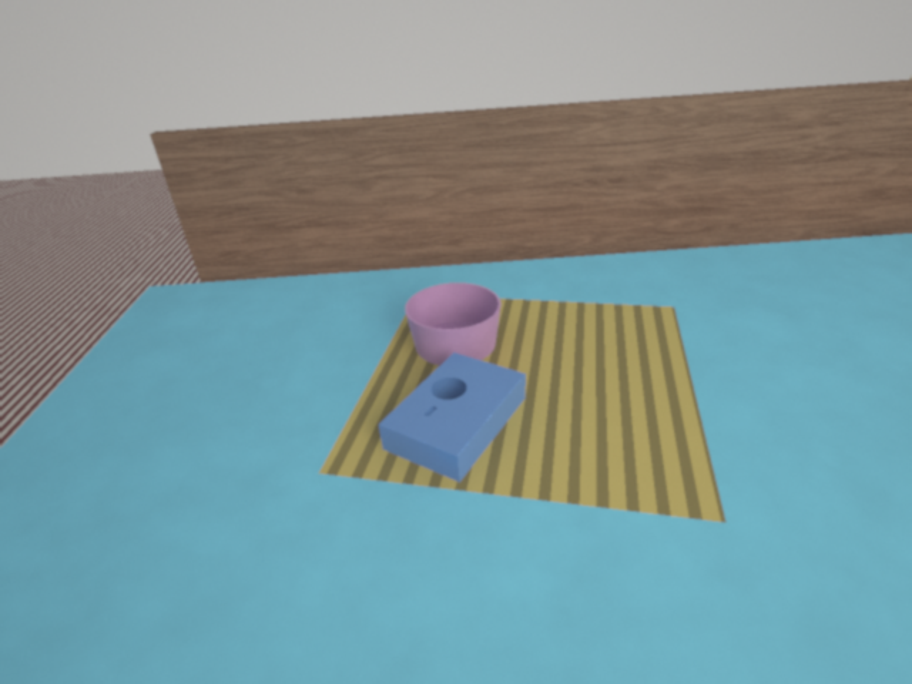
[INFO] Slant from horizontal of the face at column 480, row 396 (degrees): 0 degrees
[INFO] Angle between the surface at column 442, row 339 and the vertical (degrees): 8 degrees
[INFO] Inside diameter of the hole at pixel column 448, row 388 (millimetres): 33 millimeters
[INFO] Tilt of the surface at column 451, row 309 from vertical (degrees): 8 degrees
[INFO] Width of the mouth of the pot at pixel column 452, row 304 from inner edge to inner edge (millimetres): 98 millimeters
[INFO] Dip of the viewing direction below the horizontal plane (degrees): 33 degrees
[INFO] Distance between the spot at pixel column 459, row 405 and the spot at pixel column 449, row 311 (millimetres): 188 millimeters
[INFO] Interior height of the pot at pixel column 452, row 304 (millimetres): 46 millimeters
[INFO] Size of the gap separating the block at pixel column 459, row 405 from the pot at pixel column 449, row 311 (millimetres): 12 millimeters
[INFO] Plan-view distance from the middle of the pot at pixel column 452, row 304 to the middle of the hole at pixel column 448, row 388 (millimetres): 119 millimeters
